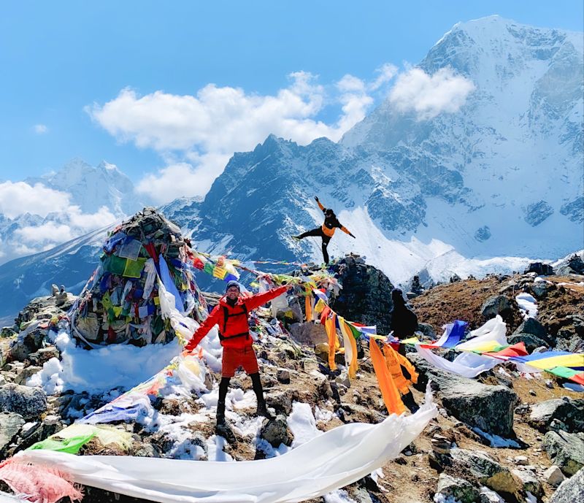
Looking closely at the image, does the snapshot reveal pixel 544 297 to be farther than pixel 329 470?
Yes

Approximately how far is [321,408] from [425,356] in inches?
83.5

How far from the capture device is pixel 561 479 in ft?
24.3

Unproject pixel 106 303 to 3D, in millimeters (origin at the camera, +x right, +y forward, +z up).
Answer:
(-3700, 9008, -1036)

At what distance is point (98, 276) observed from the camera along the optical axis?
941 cm

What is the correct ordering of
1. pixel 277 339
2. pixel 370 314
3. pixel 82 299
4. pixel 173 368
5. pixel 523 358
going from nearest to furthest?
1. pixel 523 358
2. pixel 173 368
3. pixel 82 299
4. pixel 277 339
5. pixel 370 314

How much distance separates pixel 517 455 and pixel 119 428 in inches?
280

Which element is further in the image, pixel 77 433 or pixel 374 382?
pixel 374 382

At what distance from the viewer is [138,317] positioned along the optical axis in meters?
9.09

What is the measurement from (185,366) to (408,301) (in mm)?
34682

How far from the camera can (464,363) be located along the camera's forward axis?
7.58 m

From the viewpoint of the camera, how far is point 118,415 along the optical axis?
6.14 m

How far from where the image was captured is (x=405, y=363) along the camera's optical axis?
8359 millimetres

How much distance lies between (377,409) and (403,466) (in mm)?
2240

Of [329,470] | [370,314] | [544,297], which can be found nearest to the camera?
[329,470]

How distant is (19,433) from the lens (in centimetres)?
635

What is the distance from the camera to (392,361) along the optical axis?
807 cm

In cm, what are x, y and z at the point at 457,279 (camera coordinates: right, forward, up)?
(1831, 4988, -315)

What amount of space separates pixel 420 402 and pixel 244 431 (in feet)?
16.7

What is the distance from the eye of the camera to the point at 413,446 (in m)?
7.42

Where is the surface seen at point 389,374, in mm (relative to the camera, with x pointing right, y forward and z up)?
(1424, 6582, -1802)

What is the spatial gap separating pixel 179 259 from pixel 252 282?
19.1ft
